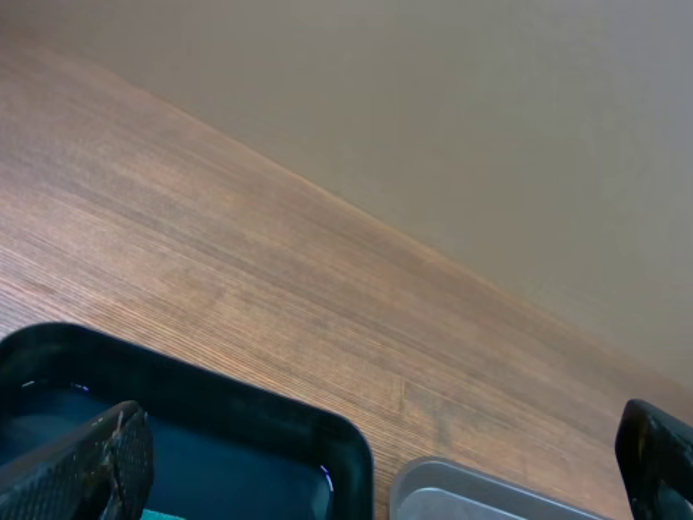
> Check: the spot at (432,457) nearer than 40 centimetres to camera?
Yes.
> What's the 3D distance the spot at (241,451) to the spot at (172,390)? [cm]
5.2 centimetres.
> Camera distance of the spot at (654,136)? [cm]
51.4 centimetres.
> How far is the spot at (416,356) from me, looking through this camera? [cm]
42.2 centimetres.
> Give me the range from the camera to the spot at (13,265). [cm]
30.4 centimetres.
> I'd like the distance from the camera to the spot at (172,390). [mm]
256 millimetres.
